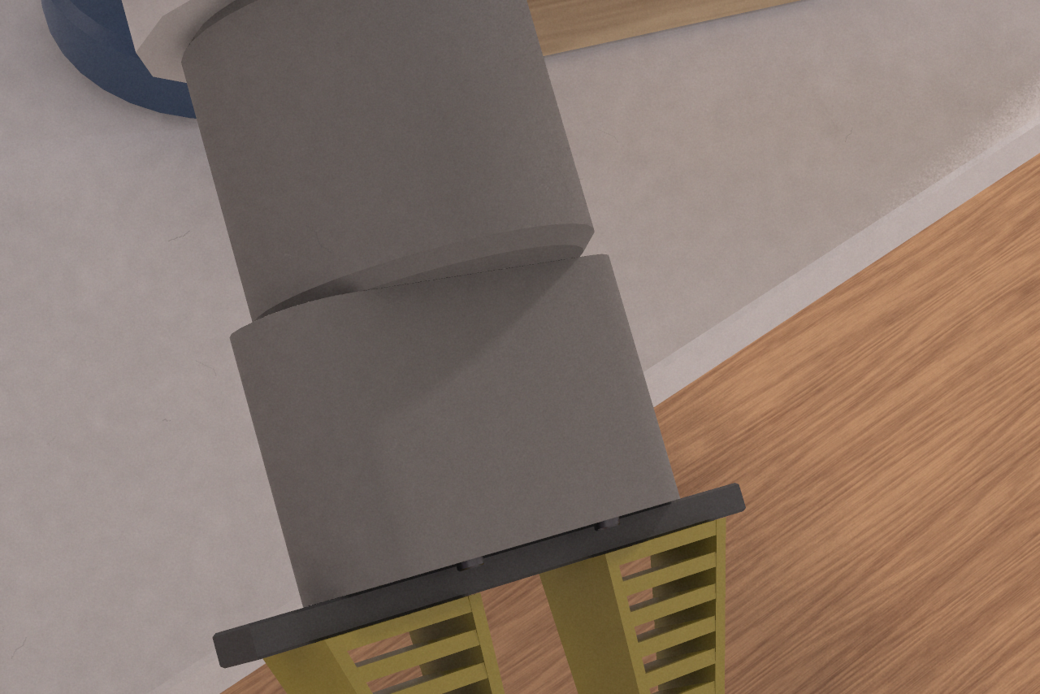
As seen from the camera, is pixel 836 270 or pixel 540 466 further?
pixel 836 270

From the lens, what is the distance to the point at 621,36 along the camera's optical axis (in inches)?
29.37

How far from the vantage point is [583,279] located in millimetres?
363

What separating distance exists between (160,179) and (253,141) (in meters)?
0.37

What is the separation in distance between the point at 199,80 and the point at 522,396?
0.08m

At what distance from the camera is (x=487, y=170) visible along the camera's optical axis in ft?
1.08

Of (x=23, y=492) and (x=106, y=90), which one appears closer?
(x=23, y=492)

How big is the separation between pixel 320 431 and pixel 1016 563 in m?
1.21

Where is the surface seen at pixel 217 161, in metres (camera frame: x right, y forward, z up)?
(-0.055, 0.346, 0.034)

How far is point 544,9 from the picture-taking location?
2.352 ft

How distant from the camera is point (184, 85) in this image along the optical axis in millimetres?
694

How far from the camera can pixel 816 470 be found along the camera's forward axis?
1.49 metres

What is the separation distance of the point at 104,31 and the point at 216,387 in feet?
0.46

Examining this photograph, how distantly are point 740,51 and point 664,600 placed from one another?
427mm

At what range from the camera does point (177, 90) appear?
0.70 m

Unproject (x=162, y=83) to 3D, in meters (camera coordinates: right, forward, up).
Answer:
(-0.130, 0.694, 0.096)

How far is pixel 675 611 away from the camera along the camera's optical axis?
363 millimetres

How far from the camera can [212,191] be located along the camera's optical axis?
695 mm

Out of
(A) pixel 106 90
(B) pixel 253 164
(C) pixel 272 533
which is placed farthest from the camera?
(A) pixel 106 90

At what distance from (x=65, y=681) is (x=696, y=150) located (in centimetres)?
30.4

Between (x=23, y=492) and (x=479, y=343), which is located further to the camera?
(x=23, y=492)

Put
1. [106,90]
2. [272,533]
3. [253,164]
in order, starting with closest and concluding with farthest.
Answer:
[253,164] < [272,533] < [106,90]

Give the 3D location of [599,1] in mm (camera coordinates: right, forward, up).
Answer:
(30, 724, 131)
